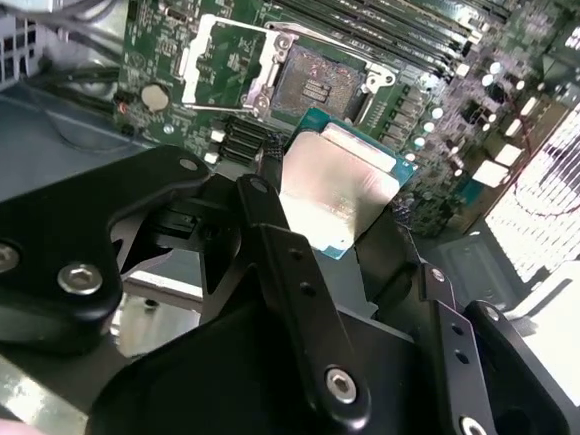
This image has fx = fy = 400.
1. As seen in the photo, which lies farther from the camera: the point at column 74, row 225 or the point at column 448, row 259?
the point at column 448, row 259
2. Does the point at column 385, row 379 lie farther from the camera than the point at column 412, row 125? Answer yes or no.
No
3. Distance of the point at column 216, row 219 from the lens?
Its depth is about 10.5 centimeters.
